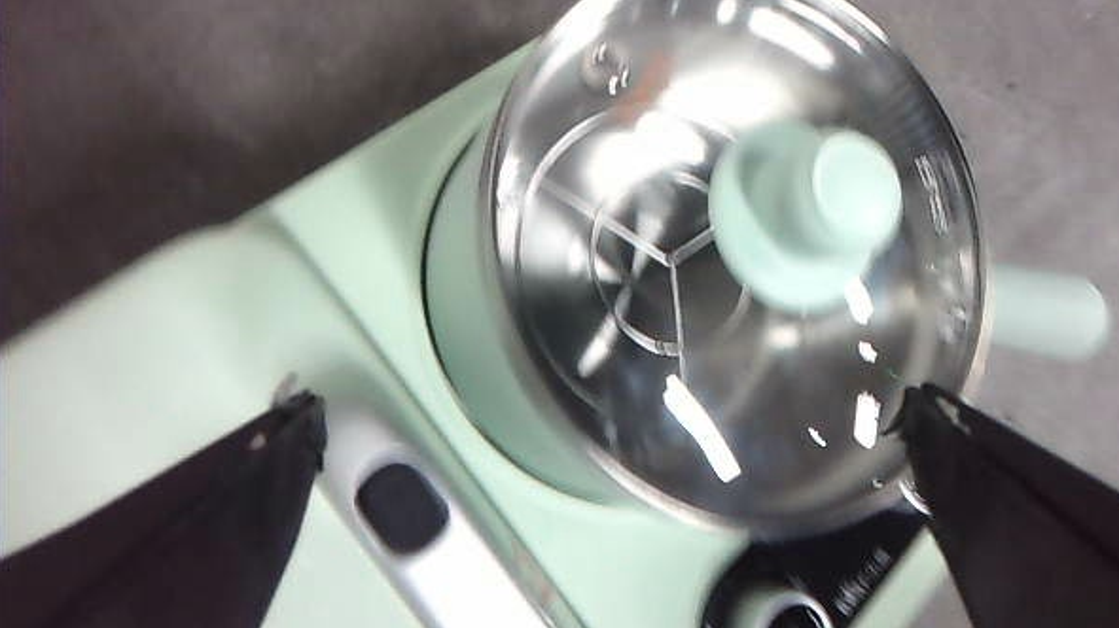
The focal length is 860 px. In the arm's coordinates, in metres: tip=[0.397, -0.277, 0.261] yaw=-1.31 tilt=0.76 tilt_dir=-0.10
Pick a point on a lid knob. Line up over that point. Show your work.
Lid knob: at (809, 214)
Where the gripper would land: (448, 472)
Gap right in the image: about 0.063 m
Gap up in the image: about 0.054 m
Image right, in the arm's axes = (cos(yaw), sin(yaw)) = (cos(-1.31), sin(-1.31)) = (0.258, -0.966)
Image up, in the arm's axes = (-sin(yaw), cos(yaw)) = (0.966, 0.258)
Move = gap right * image right + gap up * image up = 0.063 * (0.258, -0.966) + 0.054 * (0.966, 0.258) = (0.068, -0.047) m
New position = tip + move = (0.397, -0.277) + (0.068, -0.047) = (0.465, -0.324) m
Distance to move = sqrt(0.068^2 + (-0.047)^2) = 0.083 m
Lined up before the move (within 0.02 m)? 0.083 >= 0.02, so no
